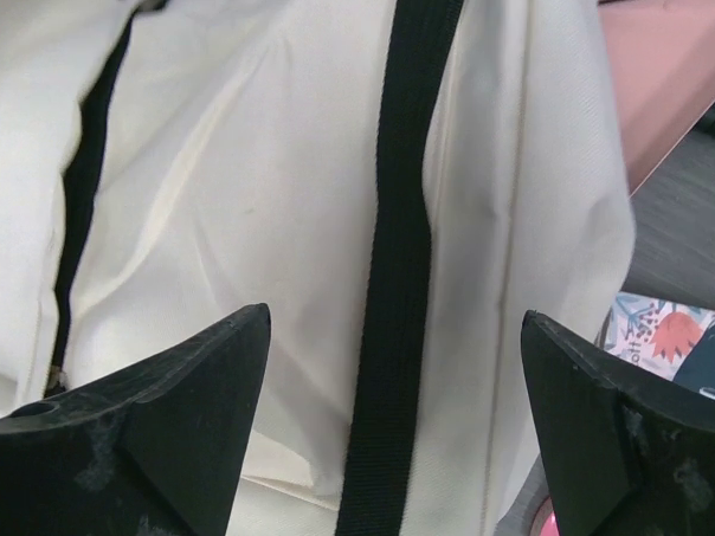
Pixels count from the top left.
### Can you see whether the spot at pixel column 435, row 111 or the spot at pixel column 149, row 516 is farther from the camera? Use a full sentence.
Between the spot at pixel column 435, row 111 and the spot at pixel column 149, row 516, the one lying at greater depth is the spot at pixel column 435, row 111.

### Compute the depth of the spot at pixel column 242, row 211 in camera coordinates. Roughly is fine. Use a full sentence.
The depth of the spot at pixel column 242, row 211 is 20 centimeters.

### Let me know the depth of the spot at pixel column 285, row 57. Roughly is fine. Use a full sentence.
Measured from the camera, the spot at pixel column 285, row 57 is 19 centimeters away.

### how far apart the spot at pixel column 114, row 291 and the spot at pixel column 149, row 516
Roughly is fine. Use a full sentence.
The straight-line distance between the spot at pixel column 114, row 291 and the spot at pixel column 149, row 516 is 15 centimeters.

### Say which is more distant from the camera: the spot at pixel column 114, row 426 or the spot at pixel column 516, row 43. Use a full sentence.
Of the pair the spot at pixel column 114, row 426 and the spot at pixel column 516, row 43, the one farther out is the spot at pixel column 516, row 43.

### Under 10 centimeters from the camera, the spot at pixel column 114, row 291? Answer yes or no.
no

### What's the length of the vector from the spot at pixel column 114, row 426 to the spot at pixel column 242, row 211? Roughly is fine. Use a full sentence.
The segment joining the spot at pixel column 114, row 426 and the spot at pixel column 242, row 211 has a length of 13 centimeters.

